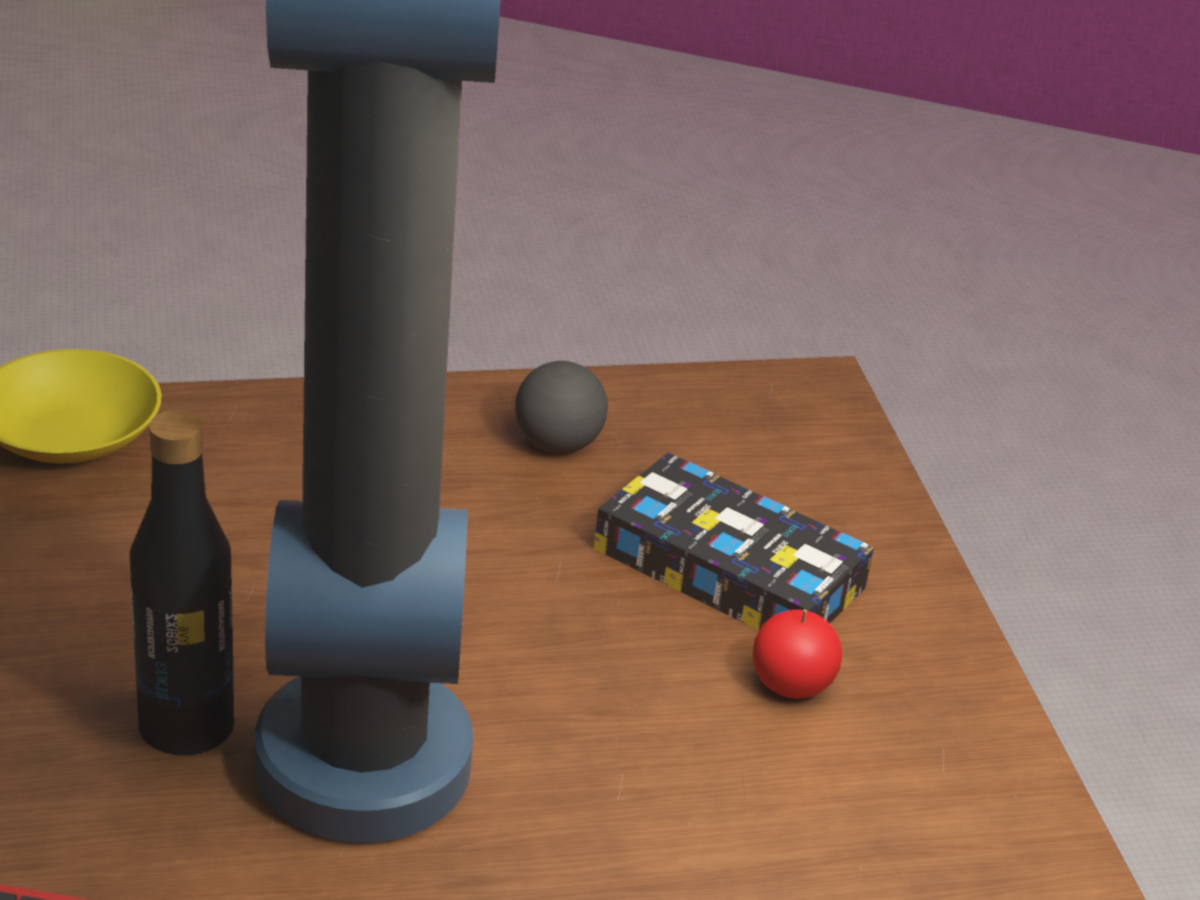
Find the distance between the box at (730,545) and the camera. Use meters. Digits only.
1.49
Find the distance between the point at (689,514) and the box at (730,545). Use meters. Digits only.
0.04
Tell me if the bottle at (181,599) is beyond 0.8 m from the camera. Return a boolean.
true
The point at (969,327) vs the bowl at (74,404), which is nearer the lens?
bowl at (74,404)
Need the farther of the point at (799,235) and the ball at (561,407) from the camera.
point at (799,235)
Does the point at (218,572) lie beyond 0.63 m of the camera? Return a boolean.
true
